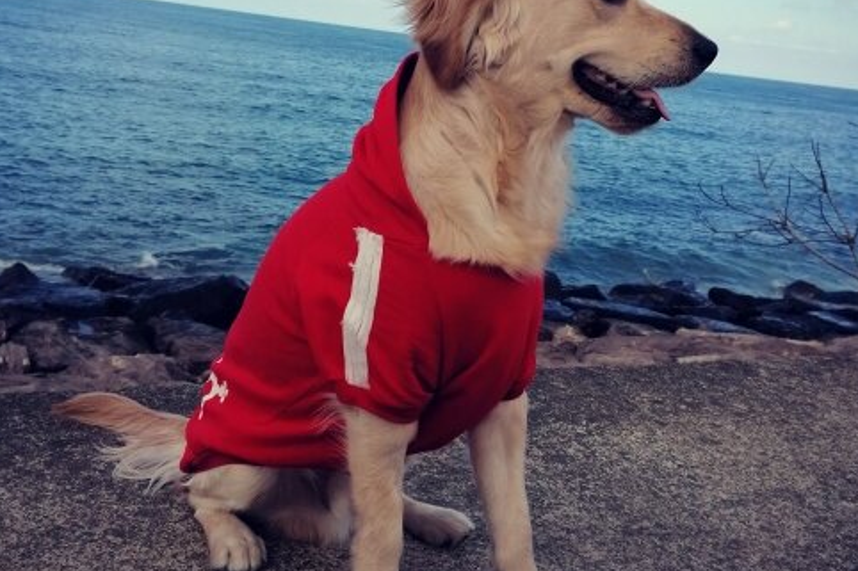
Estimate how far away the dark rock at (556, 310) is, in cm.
1003.1
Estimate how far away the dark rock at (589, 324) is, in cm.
815.6
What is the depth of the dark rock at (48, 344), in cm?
494.9
